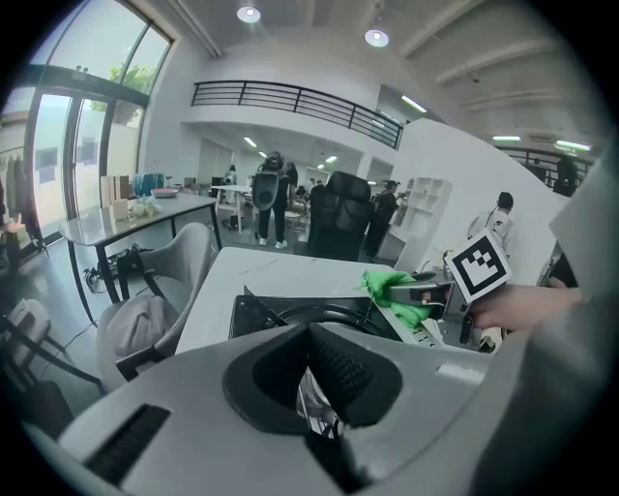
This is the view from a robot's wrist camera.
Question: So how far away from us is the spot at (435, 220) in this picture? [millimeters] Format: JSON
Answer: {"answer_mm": 2005}

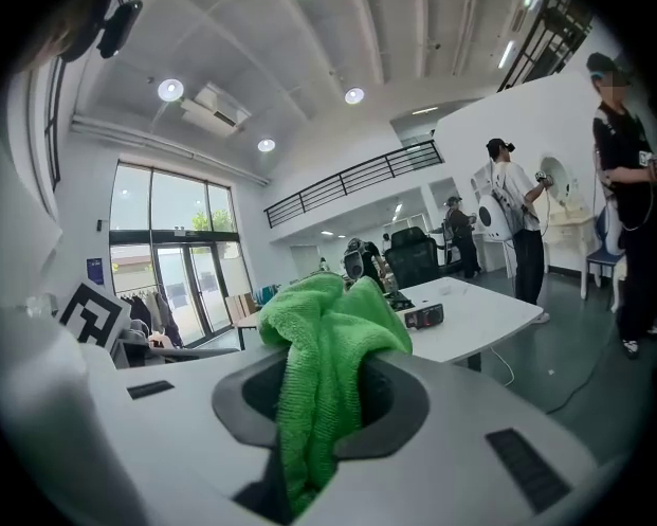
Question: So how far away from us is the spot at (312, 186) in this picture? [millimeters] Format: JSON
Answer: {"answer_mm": 4837}

